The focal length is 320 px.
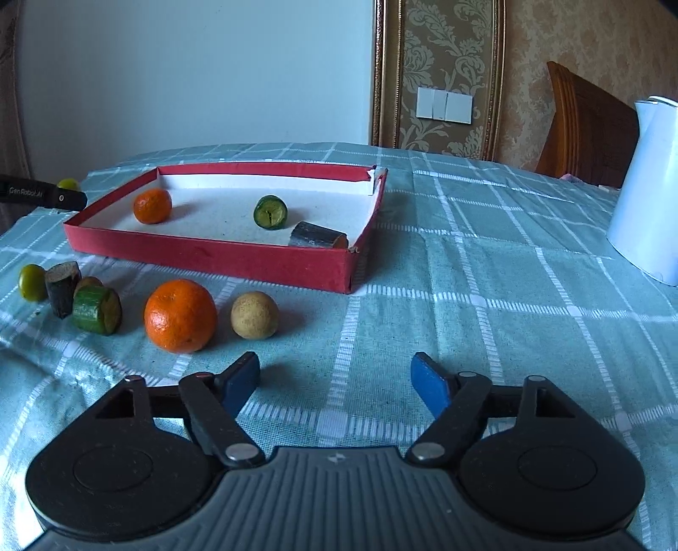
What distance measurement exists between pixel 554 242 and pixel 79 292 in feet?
1.49

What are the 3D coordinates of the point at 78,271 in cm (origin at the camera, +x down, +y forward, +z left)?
(-0.9, 19.2, 20.6)

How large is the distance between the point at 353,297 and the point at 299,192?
19.7 cm

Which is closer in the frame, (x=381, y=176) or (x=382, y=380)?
(x=382, y=380)

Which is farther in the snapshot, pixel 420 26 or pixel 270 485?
pixel 420 26

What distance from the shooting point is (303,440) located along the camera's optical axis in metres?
0.13

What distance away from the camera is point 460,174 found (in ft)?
1.58

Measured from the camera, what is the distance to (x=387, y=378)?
0.529ft

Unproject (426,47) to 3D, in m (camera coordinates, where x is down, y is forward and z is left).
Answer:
(-0.640, 0.663, -0.247)

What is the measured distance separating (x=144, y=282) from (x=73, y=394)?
11.6 centimetres

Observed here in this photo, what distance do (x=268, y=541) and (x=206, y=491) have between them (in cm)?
1.6

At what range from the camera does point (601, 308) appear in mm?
207

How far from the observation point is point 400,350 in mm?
177

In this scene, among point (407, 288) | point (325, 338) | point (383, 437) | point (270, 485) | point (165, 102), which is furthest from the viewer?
point (165, 102)

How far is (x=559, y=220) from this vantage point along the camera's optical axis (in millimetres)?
361

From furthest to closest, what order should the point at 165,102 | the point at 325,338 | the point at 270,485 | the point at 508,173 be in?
1. the point at 165,102
2. the point at 508,173
3. the point at 325,338
4. the point at 270,485

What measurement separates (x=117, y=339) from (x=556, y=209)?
558 millimetres

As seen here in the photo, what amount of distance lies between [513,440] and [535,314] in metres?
0.19

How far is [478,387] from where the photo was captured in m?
0.08

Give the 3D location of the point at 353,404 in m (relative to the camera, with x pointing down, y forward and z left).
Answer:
(0.060, 0.147, -0.008)

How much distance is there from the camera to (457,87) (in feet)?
2.42

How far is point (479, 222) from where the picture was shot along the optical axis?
1.075 ft

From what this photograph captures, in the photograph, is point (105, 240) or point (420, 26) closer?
point (105, 240)
